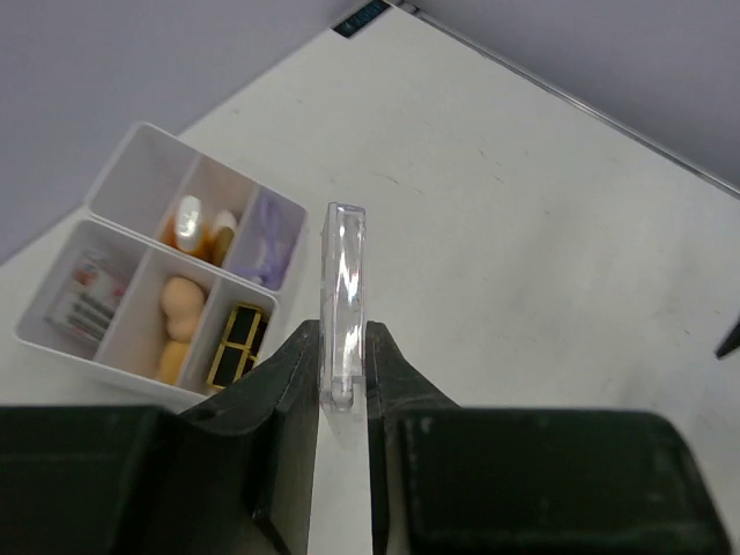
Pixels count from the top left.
Looking at this photo, is the box seen at [130, 303] or pixel [525, 83] farther from where the picture was taken?
=> Pixel [525, 83].
What is the depth value of pixel [680, 35]?
=> 54.9 centimeters.
Now determine: pixel [182, 322] or pixel [265, 386], which is farther from the camera?
=> Pixel [182, 322].
What depth does the camera see pixel [697, 391] at?
=> 45.7 centimeters.
How far apart, point to point, are the box seen at [130, 303] and pixel [249, 407]?
=> 28.8 centimeters.
What distance separates pixel [135, 226] from the camera?
=> 39.8 centimeters.
Is pixel [249, 407] less than 10 centimeters out from the lens? Yes or no?
=> Yes.
